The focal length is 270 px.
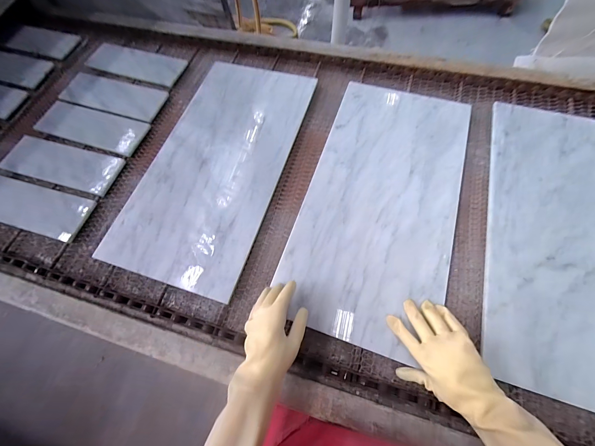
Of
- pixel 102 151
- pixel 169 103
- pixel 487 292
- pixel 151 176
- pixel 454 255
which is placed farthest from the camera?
pixel 169 103

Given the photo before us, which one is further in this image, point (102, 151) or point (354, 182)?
point (102, 151)

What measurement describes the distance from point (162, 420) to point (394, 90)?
148.5 centimetres

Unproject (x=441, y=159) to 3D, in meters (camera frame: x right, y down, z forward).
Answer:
(0.330, -0.147, 0.611)

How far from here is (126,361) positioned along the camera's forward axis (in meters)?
1.177

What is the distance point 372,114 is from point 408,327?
0.496m

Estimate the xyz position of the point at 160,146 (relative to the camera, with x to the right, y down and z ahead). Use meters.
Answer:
(-0.346, -0.192, 0.670)

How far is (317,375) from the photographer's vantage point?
459mm

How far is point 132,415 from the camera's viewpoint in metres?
1.107

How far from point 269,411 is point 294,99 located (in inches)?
26.36

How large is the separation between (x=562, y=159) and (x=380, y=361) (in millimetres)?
614

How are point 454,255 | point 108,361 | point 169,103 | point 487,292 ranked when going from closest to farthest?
point 487,292 < point 454,255 < point 169,103 < point 108,361

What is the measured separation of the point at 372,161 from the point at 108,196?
0.608 metres

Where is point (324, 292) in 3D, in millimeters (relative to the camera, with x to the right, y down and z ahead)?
(50, 129, 493)

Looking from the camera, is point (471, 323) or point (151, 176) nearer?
point (471, 323)

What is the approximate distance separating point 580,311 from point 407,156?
0.423m

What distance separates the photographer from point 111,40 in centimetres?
85.6

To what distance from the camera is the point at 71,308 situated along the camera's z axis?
50.3 centimetres

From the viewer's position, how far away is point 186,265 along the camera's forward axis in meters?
0.525

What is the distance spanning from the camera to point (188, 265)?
1.724ft

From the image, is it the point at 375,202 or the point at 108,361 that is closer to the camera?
the point at 375,202

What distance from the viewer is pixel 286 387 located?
446mm

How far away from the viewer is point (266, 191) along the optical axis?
585 millimetres
